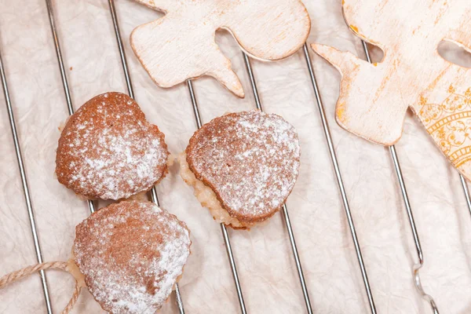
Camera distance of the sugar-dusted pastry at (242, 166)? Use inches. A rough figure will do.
I'd say 17 in.
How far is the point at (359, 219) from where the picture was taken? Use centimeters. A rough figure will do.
I'd estimate 46 cm.
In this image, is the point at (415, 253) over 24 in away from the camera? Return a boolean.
false
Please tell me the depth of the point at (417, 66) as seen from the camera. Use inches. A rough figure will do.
18 in from the camera.
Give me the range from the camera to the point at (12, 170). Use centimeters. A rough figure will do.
That's 44 cm.
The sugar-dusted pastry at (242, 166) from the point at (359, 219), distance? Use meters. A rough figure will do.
Approximately 0.08 m.
